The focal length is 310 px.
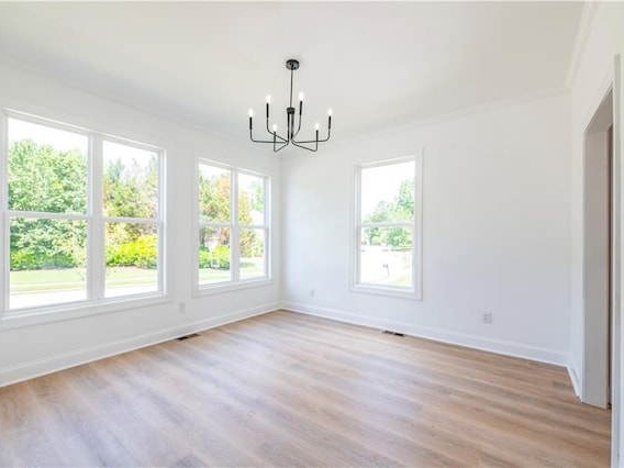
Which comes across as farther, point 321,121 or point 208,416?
point 321,121

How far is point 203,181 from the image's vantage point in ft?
13.8

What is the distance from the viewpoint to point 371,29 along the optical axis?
2218 mm

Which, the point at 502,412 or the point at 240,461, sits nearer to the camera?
the point at 240,461

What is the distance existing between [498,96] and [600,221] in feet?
5.24

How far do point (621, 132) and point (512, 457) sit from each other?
1800mm

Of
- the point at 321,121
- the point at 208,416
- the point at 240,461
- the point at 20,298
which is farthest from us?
the point at 321,121

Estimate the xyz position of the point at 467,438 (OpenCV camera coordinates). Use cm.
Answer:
(96, 128, 197)

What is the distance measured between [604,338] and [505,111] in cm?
231

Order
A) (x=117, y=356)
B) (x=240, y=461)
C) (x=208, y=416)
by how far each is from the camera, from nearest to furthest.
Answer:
(x=240, y=461), (x=208, y=416), (x=117, y=356)

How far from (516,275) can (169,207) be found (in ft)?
13.0

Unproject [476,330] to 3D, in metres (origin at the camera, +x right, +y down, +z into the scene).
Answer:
(1.83, 1.08, 3.56)

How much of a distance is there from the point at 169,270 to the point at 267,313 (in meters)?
1.80

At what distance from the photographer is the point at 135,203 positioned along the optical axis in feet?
11.4

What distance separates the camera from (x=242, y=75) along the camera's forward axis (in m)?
2.80

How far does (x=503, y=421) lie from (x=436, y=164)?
270 centimetres

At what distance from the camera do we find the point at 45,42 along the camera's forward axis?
2.31 meters

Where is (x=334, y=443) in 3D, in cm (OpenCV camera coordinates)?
(13, 128, 190)

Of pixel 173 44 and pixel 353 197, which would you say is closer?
pixel 173 44

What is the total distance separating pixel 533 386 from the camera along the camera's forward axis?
2.67 m

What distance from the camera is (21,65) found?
8.41 feet

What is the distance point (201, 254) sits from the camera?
13.6ft

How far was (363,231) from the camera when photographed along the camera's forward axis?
4.58 metres
